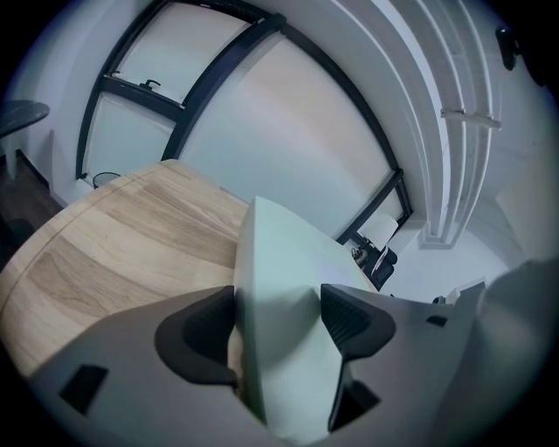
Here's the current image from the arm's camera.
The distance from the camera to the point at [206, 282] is 17.1 cm.
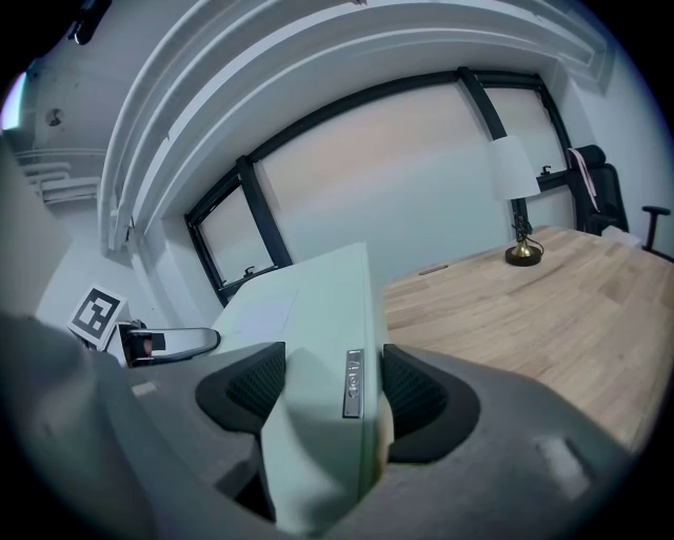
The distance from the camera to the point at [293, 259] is 111.3 cm.
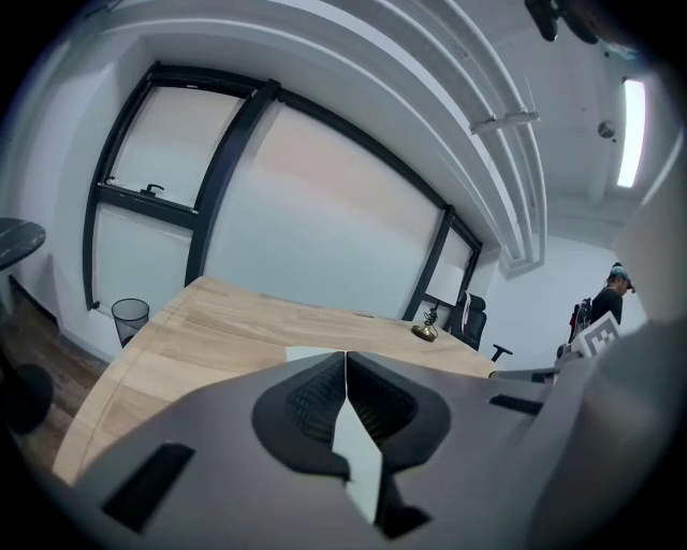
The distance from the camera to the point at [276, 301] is 52.9 cm.
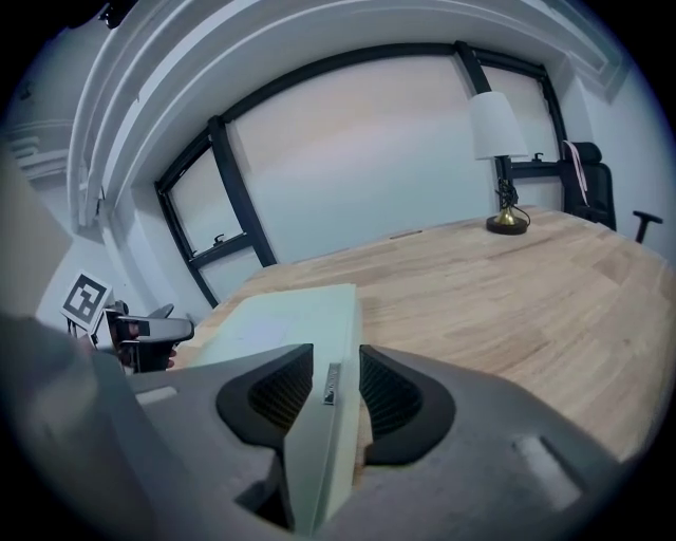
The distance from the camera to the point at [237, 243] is 101.4 cm.
